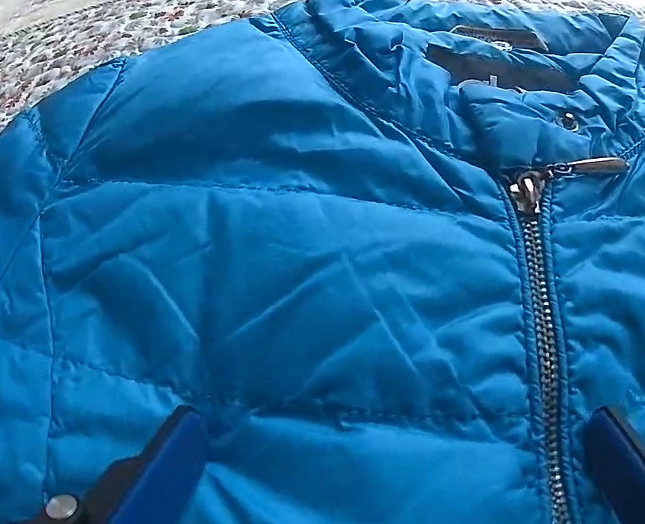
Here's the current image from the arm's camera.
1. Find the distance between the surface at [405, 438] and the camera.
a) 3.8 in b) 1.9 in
a) 3.8 in
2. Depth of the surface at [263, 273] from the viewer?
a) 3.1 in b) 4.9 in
b) 4.9 in
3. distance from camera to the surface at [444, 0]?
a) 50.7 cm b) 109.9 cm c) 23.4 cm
c) 23.4 cm
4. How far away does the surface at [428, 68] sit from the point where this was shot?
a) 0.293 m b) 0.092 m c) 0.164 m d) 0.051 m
c) 0.164 m
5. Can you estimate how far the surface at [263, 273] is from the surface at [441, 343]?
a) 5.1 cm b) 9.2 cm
a) 5.1 cm
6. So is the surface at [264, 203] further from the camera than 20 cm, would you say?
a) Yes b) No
b) No
